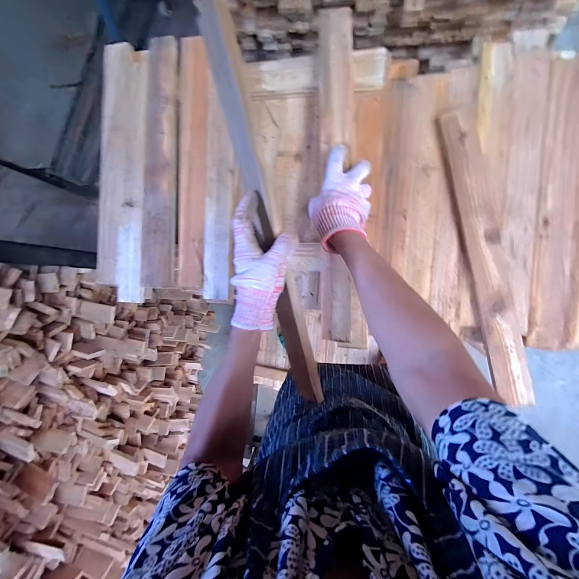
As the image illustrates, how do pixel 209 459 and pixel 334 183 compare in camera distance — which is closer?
pixel 209 459

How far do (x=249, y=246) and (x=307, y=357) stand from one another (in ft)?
0.587

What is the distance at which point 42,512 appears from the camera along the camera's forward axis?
2.451 ft

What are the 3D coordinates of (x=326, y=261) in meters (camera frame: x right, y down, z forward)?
(0.066, -0.049, 0.460)

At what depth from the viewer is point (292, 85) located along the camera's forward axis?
0.511 meters

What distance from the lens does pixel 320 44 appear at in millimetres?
457

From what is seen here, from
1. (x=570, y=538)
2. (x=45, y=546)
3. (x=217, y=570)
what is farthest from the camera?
(x=45, y=546)

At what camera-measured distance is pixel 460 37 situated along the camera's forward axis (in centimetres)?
70.7

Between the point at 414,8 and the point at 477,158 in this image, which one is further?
the point at 414,8

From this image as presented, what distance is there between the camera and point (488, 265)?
1.458 feet

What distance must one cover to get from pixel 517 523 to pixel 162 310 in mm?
1157

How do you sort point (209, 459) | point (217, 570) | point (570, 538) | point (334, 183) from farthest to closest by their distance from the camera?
1. point (334, 183)
2. point (209, 459)
3. point (217, 570)
4. point (570, 538)

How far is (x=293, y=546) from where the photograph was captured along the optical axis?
0.184 metres

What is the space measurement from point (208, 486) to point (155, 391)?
868mm

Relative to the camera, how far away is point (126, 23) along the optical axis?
1.534 meters

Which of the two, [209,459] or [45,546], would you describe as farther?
[45,546]

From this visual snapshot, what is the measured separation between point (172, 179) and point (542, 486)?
2.076 ft

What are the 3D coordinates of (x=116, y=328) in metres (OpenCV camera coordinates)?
(-0.577, 0.129, 0.860)

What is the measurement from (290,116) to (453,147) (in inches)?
12.40

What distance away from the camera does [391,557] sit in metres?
0.185

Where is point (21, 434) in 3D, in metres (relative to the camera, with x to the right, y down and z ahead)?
(-0.658, 0.357, 0.633)

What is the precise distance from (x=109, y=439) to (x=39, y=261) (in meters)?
0.610

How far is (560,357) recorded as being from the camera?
4.334ft
